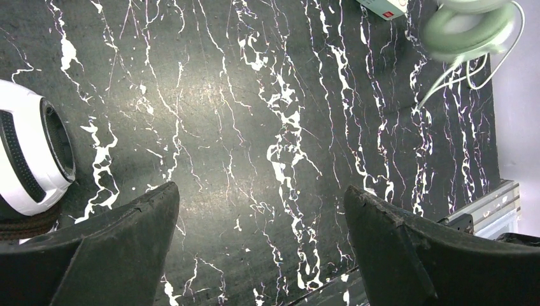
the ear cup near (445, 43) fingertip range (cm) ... 39.1
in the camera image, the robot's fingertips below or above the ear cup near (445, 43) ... below
